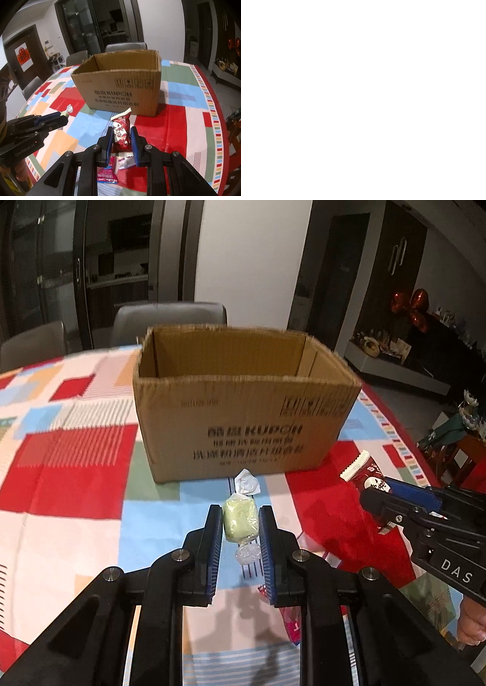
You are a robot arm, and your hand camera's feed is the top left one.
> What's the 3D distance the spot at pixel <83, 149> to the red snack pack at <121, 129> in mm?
Approximately 190 millimeters.
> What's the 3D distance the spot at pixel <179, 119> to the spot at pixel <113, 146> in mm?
Approximately 228 millimeters.
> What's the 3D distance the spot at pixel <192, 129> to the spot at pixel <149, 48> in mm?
Approximately 1301 millimeters.
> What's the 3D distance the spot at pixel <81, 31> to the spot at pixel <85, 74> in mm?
Approximately 1825 millimeters.
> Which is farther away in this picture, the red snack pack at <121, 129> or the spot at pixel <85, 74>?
The spot at pixel <85, 74>, it's more distant.
